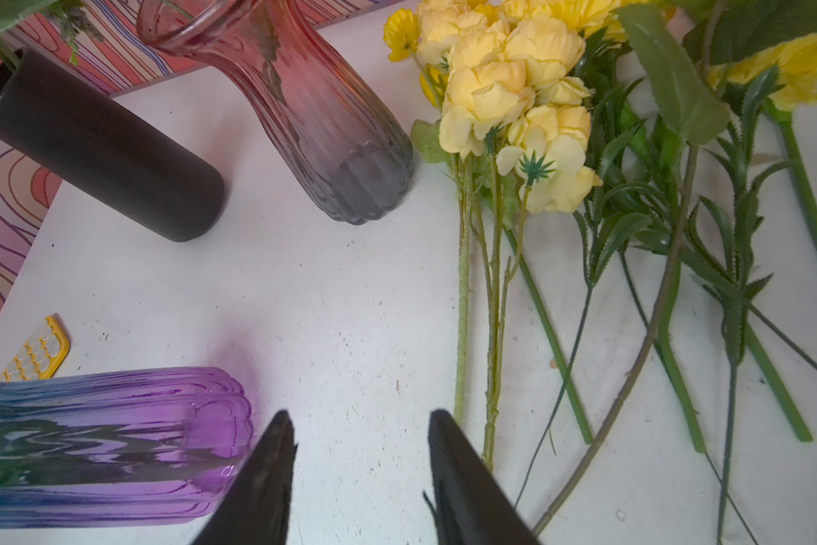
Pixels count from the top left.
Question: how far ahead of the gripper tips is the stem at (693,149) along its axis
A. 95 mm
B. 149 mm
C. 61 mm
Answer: B

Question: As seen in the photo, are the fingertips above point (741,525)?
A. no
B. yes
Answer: B

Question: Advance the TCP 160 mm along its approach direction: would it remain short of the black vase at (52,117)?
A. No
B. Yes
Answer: B

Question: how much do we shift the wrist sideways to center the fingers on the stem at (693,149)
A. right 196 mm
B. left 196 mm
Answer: A

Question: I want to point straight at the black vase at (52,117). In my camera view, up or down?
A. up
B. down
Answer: A

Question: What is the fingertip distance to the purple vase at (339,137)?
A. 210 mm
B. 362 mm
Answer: A

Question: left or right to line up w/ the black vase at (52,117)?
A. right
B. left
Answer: B

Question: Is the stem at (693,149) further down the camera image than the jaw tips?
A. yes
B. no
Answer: B

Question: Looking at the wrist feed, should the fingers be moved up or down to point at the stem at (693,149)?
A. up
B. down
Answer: A

